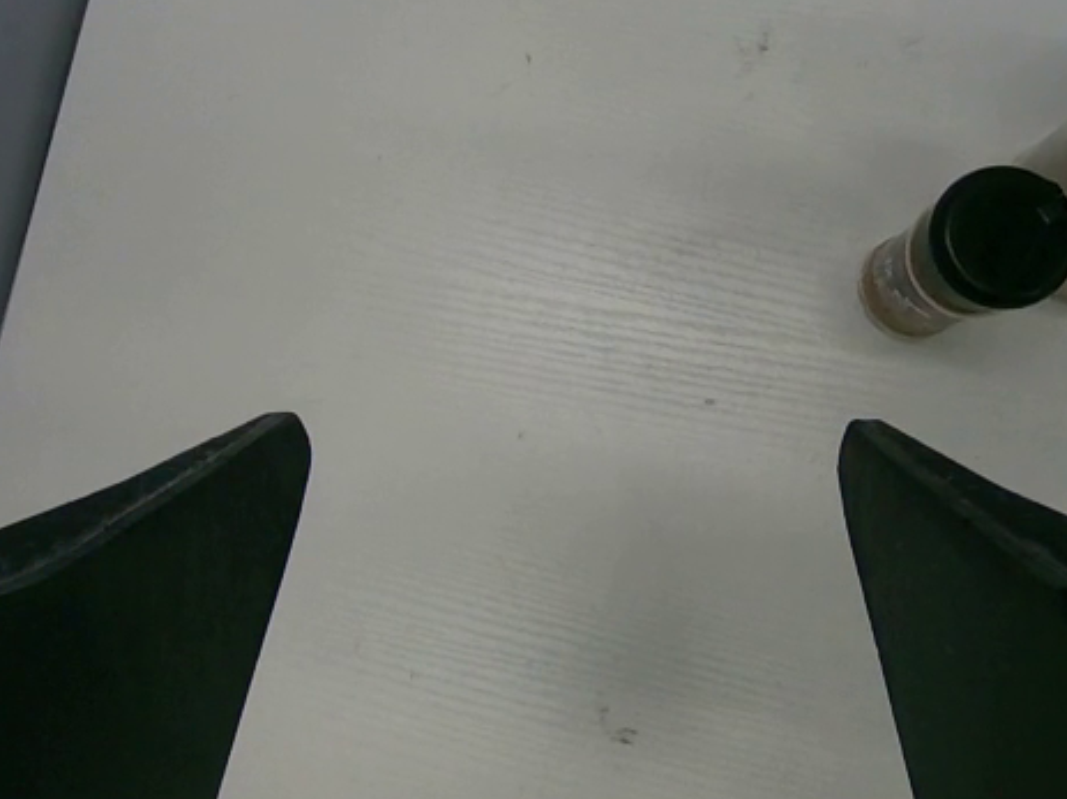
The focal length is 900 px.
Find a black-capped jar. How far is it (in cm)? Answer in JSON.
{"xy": [992, 247], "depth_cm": 24.6}
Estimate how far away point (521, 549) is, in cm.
34.9
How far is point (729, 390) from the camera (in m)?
0.350
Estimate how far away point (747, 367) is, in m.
0.350
